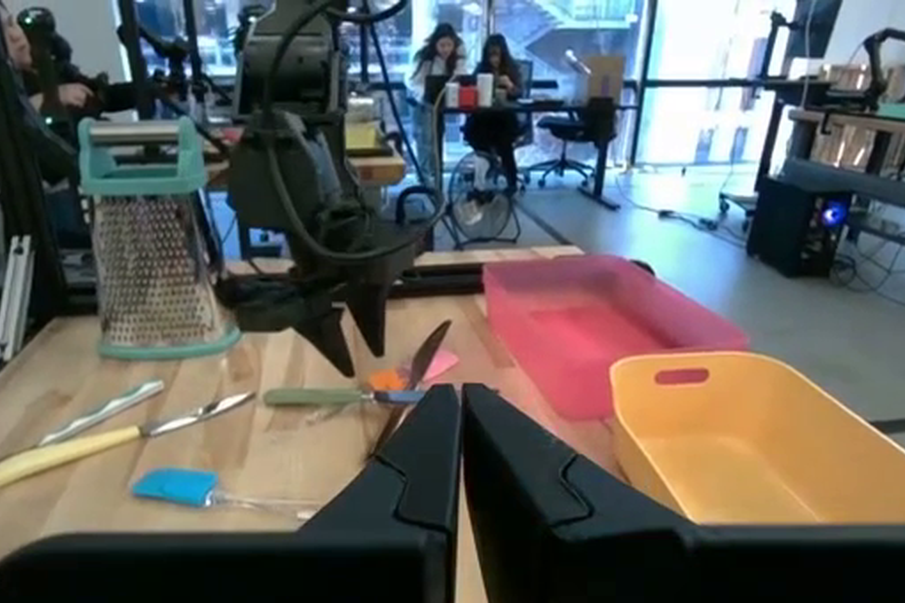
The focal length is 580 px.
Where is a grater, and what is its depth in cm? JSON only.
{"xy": [165, 321], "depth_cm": 62.7}
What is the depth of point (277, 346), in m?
0.653
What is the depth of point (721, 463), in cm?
45.6
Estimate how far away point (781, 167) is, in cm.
333.2
